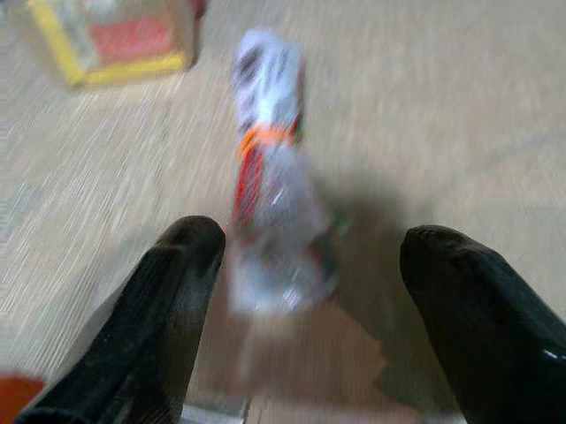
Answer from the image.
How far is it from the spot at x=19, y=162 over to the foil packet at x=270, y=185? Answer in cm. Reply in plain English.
Straight line: 13.6 centimetres.
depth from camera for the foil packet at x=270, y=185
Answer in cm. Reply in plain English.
Looks like 13.6 centimetres.
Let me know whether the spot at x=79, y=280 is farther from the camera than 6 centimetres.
Yes.
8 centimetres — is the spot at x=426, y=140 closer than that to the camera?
No.
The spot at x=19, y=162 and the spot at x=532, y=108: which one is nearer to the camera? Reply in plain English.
That's the spot at x=532, y=108.
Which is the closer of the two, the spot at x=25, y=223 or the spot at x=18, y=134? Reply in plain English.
It looks like the spot at x=25, y=223 is nearer.
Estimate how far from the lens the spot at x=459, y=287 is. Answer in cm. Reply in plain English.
I'd estimate 7.4 centimetres.
